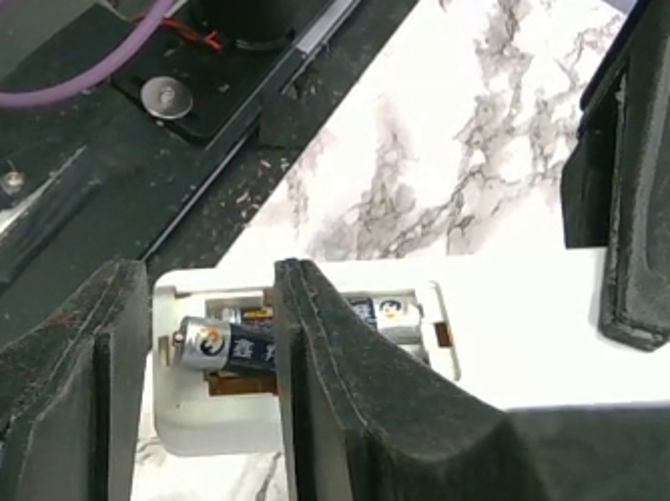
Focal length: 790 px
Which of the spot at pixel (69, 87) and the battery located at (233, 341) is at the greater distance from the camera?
The spot at pixel (69, 87)
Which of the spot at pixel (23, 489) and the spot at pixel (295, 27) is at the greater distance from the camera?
The spot at pixel (295, 27)
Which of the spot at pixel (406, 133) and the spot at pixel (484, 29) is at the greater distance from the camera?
The spot at pixel (484, 29)
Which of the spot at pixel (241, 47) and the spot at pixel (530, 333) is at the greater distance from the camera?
The spot at pixel (241, 47)
